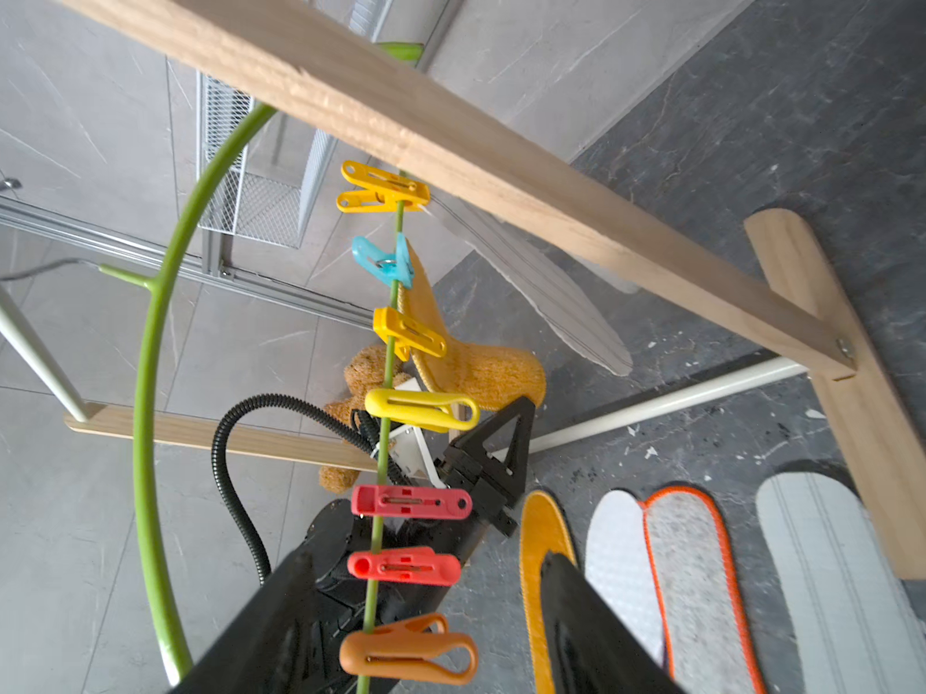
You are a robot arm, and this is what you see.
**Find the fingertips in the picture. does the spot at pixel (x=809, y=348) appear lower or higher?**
higher

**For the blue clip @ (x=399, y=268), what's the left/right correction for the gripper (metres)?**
left: 0.02 m

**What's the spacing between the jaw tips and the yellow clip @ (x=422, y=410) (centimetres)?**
12 cm

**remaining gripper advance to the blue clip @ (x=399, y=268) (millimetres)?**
173 mm

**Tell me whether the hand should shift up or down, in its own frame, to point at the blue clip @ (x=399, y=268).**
up

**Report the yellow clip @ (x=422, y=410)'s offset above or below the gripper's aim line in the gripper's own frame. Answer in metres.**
down: 0.04 m

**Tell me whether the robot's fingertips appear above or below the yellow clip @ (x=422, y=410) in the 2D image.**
below

